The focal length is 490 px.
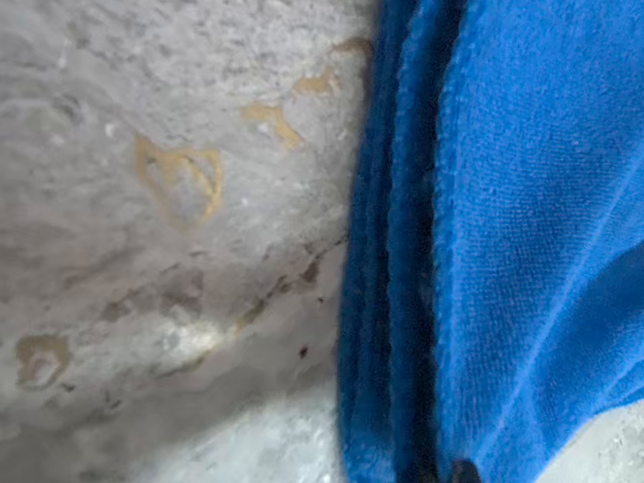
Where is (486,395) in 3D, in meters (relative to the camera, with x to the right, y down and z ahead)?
(0.038, 0.033, 0.111)

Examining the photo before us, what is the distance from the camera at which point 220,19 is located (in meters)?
0.09

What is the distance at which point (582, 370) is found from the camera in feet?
0.45

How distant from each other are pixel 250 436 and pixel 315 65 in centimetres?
7.4

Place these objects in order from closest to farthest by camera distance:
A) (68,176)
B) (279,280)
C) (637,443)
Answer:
(68,176) → (279,280) → (637,443)

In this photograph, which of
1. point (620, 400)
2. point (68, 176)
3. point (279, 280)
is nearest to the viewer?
point (68, 176)

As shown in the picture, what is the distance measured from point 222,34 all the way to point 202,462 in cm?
7.8

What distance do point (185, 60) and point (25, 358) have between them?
0.166 ft

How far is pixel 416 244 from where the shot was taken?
4.26 inches

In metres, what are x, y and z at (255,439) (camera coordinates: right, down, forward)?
(-0.012, 0.039, 0.116)

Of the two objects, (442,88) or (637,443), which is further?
(637,443)

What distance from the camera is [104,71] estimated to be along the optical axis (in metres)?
0.09

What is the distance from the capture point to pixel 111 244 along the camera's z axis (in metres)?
0.09

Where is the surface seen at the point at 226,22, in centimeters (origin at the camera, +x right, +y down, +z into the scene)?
(-1.5, -3.6, 9.0)

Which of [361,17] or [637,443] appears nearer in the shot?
[361,17]

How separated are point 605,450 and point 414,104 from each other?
188 mm

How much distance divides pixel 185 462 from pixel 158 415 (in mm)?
12

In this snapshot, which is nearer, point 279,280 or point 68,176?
point 68,176

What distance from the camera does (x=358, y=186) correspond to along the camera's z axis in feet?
0.36

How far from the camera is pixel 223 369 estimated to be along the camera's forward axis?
0.11 m

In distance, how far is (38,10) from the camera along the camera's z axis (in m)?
0.08

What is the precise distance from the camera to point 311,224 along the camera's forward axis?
0.354 ft

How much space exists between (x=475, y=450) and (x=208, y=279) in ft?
0.22
